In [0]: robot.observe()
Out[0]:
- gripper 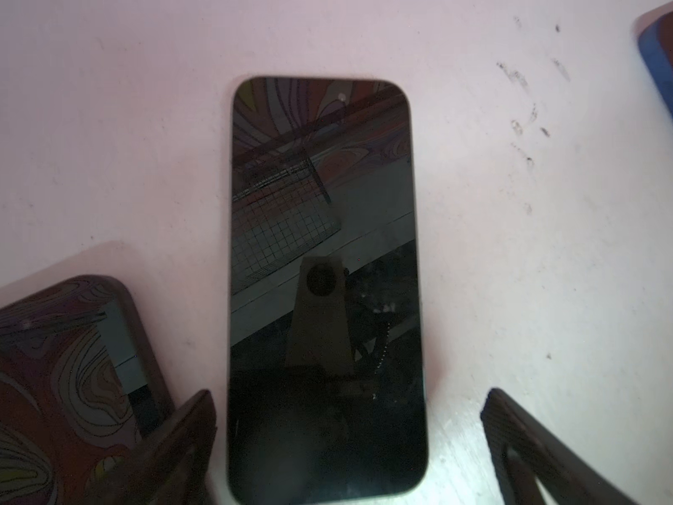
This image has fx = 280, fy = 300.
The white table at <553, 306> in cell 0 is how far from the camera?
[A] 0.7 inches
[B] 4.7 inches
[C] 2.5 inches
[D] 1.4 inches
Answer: B
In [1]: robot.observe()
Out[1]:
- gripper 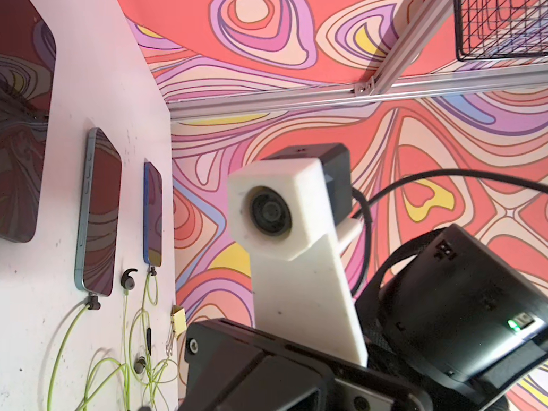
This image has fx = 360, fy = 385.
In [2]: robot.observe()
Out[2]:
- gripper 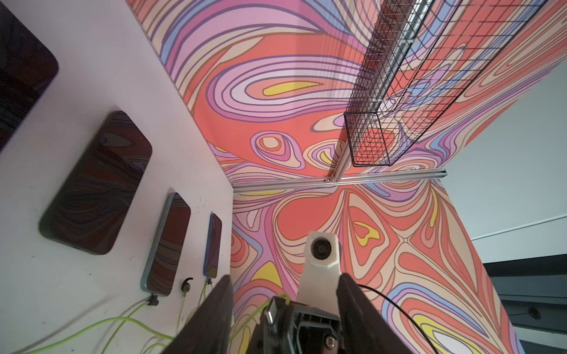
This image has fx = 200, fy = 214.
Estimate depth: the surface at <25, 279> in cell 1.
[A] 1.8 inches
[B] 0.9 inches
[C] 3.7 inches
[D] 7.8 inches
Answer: D
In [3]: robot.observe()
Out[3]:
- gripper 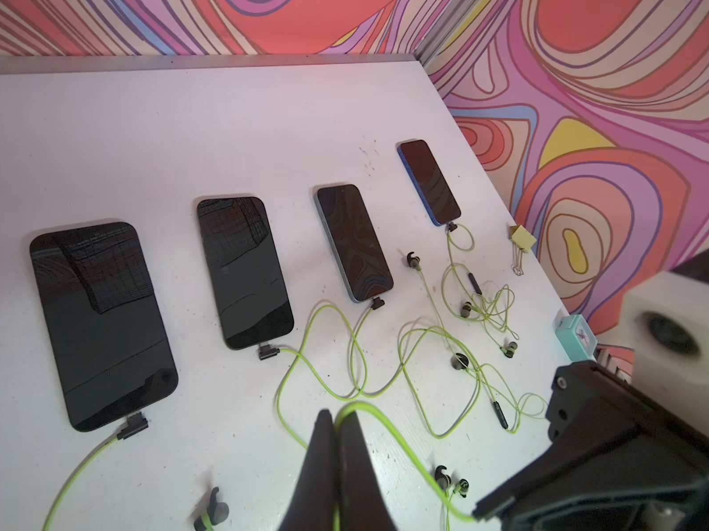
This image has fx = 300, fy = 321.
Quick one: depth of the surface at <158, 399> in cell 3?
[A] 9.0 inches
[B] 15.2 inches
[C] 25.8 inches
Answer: A
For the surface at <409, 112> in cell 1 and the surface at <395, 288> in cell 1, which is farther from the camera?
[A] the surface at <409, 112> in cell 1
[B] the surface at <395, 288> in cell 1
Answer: A
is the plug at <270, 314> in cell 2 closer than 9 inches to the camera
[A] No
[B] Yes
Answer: B
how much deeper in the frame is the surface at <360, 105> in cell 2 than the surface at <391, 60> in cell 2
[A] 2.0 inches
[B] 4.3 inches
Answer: B
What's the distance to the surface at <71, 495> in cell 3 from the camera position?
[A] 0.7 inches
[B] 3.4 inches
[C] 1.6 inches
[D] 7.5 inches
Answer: D
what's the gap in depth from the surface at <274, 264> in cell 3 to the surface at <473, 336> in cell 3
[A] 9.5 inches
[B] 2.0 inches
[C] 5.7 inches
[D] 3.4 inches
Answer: C
